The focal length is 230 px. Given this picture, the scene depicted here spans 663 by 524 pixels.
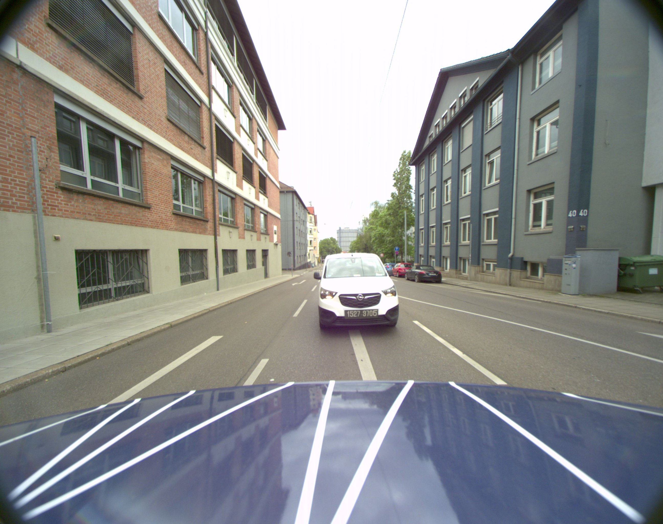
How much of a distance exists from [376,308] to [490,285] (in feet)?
46.2

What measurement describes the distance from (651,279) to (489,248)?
7246mm

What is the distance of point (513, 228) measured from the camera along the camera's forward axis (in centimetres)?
1337

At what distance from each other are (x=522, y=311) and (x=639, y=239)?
24.6 feet

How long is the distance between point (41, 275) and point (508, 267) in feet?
61.9

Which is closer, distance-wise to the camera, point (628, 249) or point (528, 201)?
point (628, 249)

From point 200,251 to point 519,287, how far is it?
17.0 meters

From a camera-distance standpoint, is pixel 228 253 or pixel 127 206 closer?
pixel 127 206

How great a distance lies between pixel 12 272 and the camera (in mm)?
4700

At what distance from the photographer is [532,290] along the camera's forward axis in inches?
476

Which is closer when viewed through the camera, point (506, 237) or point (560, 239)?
point (560, 239)

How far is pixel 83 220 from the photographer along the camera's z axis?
240 inches

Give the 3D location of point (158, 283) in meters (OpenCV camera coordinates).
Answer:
(-6.45, 0.68, 8.60)

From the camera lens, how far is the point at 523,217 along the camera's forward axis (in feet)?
42.1

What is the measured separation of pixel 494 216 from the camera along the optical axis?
16.5 m

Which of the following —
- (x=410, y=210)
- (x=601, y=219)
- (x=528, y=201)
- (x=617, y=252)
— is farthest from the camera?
(x=410, y=210)

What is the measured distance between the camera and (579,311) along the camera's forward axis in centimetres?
780

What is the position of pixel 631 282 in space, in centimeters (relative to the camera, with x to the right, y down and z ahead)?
(1158, 69, 903)

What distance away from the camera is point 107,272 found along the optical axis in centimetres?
691

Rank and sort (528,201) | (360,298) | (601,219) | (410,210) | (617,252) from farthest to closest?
1. (410,210)
2. (528,201)
3. (601,219)
4. (617,252)
5. (360,298)

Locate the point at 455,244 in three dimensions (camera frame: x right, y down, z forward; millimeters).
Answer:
(10404, -1673, 19749)

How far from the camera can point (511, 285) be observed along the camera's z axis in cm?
1349

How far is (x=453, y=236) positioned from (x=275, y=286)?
50.5 feet
